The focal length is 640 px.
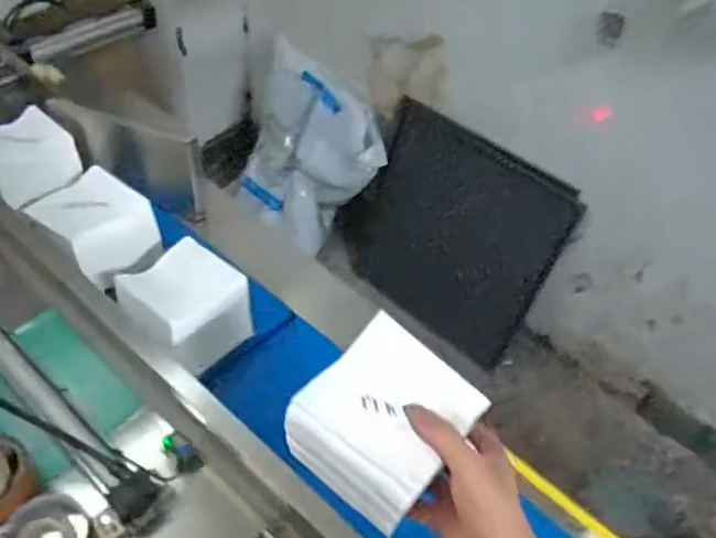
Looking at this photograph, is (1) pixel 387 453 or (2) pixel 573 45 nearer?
(1) pixel 387 453

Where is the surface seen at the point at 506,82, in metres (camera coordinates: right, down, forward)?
(0.338, -0.426, 1.465)

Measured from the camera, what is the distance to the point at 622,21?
3.956ft

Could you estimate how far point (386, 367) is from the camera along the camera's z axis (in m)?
0.52

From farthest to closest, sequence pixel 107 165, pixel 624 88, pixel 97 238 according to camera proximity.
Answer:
pixel 624 88 > pixel 107 165 > pixel 97 238

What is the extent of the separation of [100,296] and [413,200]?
3.498ft

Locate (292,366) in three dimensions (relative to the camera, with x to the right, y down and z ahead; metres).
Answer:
(-0.084, 0.124, 0.819)

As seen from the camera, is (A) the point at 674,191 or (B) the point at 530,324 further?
(B) the point at 530,324

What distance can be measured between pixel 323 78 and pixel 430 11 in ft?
1.06

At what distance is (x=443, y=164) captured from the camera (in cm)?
166.8

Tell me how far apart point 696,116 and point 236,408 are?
3.323 feet

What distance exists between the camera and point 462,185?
166.6cm

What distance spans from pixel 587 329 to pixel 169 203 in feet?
3.73

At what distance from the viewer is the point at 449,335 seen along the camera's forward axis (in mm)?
1858

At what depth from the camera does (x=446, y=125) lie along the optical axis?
63.75 inches

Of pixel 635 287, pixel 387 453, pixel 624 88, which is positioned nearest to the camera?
pixel 387 453

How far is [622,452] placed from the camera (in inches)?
63.22

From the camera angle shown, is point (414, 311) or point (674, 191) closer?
point (674, 191)

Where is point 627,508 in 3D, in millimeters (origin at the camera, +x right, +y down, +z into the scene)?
(668, 595, 1594)

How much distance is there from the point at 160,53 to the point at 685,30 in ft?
4.37

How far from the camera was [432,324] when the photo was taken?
6.085ft

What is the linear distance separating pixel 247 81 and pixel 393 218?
60.0cm

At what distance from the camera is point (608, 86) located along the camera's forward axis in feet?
4.29
